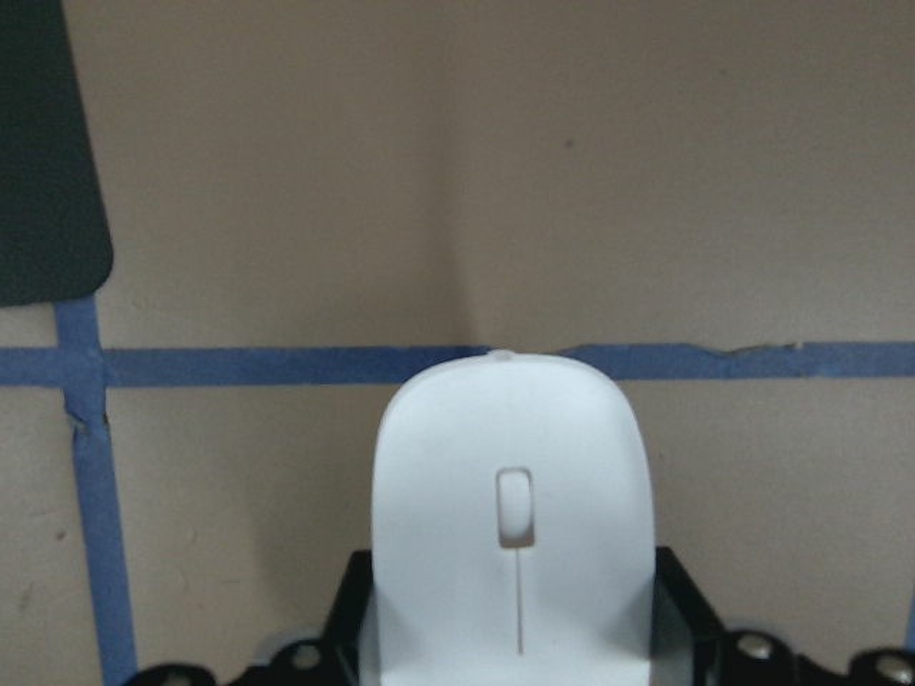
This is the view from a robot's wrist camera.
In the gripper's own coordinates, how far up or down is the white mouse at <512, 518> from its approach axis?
Shift 2.6 cm up to line up.
